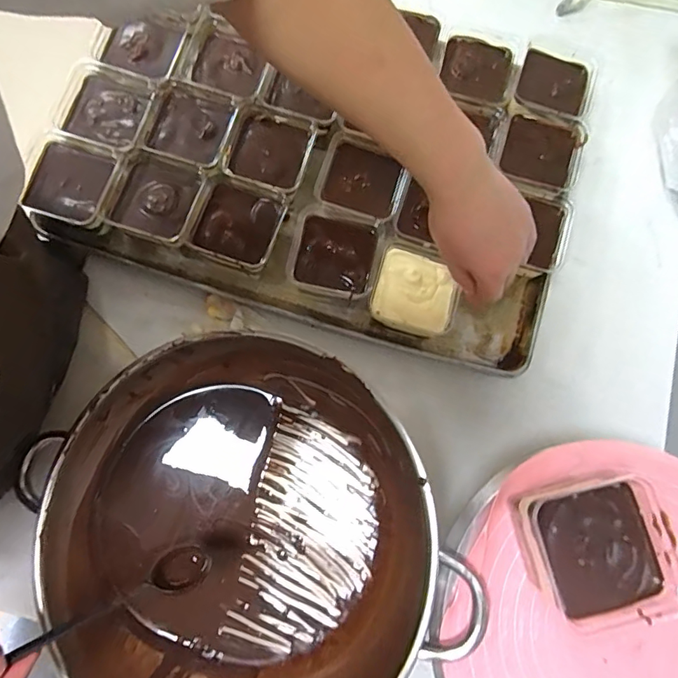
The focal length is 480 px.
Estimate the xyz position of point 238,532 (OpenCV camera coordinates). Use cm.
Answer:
(-10.4, 20.0, 50.0)

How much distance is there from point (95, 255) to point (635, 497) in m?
0.571

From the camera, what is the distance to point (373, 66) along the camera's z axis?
0.312m

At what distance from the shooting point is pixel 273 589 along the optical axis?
486mm

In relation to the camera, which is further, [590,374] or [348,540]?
[590,374]

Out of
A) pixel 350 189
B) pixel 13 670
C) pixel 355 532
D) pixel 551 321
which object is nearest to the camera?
pixel 13 670

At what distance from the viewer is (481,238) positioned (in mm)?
400

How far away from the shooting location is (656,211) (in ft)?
2.018

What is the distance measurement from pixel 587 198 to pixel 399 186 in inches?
9.52

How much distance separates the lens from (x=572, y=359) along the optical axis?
0.601 meters

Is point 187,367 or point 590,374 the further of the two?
point 590,374

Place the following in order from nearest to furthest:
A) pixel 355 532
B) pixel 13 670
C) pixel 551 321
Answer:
pixel 13 670 < pixel 355 532 < pixel 551 321

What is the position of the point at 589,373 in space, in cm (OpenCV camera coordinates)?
(31.3, 4.2, 60.6)

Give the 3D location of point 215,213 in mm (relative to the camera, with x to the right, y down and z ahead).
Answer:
(-135, -137, 517)

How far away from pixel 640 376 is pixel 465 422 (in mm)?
258

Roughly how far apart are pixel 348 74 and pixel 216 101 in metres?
0.274

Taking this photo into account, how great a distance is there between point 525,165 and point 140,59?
1.510ft

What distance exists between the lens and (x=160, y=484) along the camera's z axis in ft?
1.657

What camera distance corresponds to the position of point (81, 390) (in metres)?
0.526

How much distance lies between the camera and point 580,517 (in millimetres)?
352

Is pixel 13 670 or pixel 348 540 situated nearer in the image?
pixel 13 670

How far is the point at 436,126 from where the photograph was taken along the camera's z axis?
34.1 centimetres

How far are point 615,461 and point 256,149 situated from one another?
18.60 inches
